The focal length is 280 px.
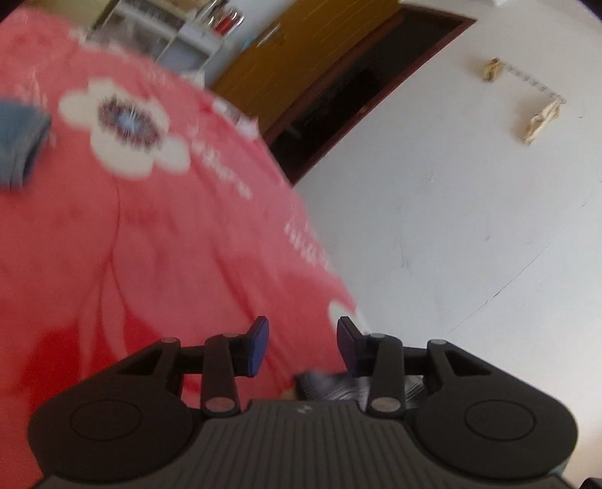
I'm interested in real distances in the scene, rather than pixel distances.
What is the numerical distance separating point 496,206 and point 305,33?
5.129 feet

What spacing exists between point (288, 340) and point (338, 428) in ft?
0.720

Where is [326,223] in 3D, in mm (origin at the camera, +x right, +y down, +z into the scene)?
(129, -190, 1539)

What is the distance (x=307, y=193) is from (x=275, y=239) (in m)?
1.360

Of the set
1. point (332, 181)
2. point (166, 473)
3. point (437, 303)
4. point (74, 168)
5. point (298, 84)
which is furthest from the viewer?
point (298, 84)

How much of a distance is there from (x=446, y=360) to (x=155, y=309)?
0.181 m

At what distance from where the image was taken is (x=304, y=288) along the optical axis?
1.174ft

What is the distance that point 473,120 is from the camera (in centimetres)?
107.3

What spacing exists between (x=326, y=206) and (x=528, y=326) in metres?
1.198

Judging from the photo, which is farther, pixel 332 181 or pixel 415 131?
pixel 332 181

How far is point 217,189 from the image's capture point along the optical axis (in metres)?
0.364

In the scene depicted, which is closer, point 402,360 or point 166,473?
point 166,473

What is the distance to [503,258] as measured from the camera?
2.962ft

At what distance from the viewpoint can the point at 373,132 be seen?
147.4cm

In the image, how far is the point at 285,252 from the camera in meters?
0.389

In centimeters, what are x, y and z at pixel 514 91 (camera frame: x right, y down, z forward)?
(106.0, -83.8, 91.7)

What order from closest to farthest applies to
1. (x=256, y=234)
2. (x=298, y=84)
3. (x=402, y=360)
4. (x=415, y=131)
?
(x=402, y=360), (x=256, y=234), (x=415, y=131), (x=298, y=84)

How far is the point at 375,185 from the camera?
1.387 metres

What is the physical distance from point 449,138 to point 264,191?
44.28 inches

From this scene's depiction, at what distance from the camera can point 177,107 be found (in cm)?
45.3

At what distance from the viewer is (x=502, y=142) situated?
961 mm

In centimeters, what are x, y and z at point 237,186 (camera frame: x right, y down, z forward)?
(-10.1, -11.1, 42.0)
